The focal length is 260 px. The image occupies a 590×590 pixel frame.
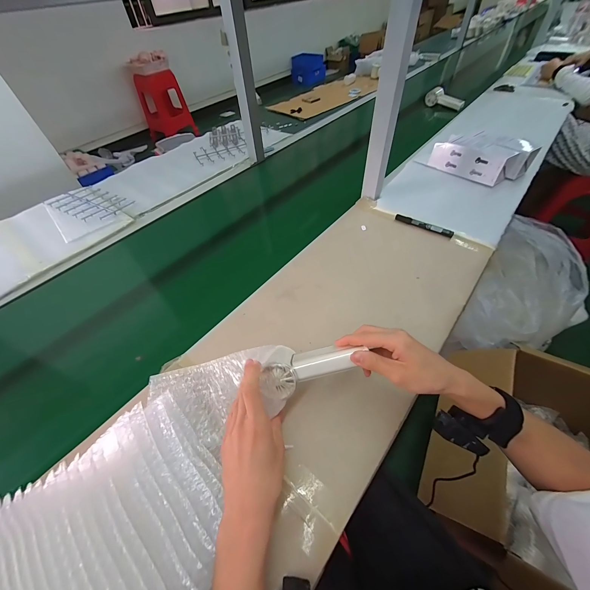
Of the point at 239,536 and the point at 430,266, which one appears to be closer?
the point at 239,536

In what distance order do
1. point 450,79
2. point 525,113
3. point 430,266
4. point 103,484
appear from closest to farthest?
point 103,484 < point 430,266 < point 525,113 < point 450,79

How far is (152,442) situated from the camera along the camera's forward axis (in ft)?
1.07

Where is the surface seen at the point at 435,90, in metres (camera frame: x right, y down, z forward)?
(0.580, -0.842, 1.083)

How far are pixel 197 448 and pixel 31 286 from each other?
56.5cm

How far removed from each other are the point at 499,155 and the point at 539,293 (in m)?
0.53

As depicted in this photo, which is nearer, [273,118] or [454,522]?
[454,522]

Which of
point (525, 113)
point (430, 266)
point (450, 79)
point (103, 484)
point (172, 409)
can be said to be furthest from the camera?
point (450, 79)

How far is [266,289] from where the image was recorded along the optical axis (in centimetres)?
53.2

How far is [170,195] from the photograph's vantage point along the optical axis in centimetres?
78.1

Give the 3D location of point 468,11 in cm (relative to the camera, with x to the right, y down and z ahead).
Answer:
(105.9, -172.3, 159.8)

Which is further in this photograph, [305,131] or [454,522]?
[305,131]

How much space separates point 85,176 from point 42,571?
277.4 cm

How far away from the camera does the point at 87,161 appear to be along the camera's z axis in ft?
7.12

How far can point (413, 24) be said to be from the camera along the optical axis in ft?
1.51

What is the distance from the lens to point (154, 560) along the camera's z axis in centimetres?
24.6

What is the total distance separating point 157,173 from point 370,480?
98.2 cm

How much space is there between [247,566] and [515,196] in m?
0.86

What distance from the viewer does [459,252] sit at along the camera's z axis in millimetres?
560

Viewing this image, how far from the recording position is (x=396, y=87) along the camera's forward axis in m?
0.52

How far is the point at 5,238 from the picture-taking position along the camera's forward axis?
0.68 metres

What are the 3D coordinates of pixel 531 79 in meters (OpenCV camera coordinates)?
(1.107, -1.006, 1.229)

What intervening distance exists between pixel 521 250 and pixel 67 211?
1444 millimetres
